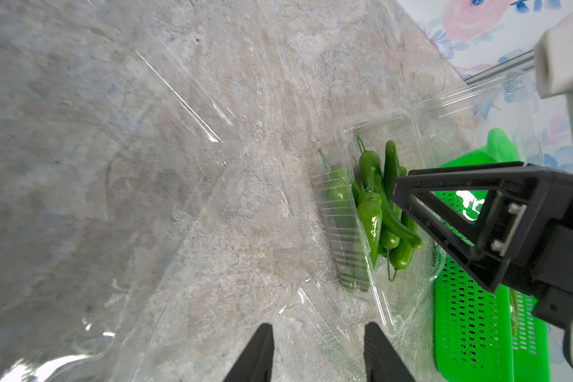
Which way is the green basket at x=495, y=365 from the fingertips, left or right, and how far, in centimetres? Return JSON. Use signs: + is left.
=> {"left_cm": -19.8}
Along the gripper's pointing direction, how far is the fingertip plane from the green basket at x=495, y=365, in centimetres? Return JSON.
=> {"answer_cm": 10.0}
